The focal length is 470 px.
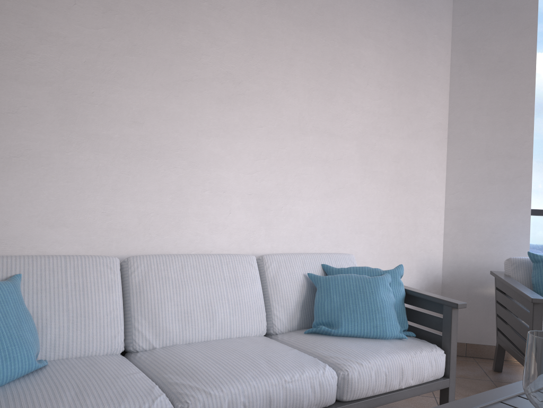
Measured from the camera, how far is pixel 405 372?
78.5 inches

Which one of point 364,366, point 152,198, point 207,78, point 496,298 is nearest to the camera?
point 364,366

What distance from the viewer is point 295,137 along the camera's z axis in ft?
8.81

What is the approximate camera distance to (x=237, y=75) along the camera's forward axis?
2.47m

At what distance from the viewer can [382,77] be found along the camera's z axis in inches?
121

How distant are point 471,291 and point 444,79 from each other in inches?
61.4

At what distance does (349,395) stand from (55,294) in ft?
3.87

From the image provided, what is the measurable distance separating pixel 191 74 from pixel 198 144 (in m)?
0.34

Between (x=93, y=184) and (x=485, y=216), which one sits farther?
(x=485, y=216)

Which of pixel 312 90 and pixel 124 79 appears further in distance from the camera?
pixel 312 90

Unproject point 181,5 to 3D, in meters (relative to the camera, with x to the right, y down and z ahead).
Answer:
(-0.44, -0.96, 2.28)

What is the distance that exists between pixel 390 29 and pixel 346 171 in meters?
1.03

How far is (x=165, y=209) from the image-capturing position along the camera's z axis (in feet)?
7.38

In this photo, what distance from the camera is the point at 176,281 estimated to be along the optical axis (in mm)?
2023

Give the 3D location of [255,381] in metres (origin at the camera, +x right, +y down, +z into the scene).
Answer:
(-0.06, 0.61, 1.61)

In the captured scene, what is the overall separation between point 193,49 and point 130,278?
3.77ft

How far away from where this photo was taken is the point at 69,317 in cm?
174

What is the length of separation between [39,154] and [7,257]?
456 mm

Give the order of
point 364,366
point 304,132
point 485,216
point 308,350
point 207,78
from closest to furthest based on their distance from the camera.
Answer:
point 364,366 → point 308,350 → point 207,78 → point 304,132 → point 485,216

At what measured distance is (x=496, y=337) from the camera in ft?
11.1

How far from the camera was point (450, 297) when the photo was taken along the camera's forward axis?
345cm

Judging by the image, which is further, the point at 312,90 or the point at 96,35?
the point at 312,90

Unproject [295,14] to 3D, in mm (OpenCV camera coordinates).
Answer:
(137, -1080, 2678)
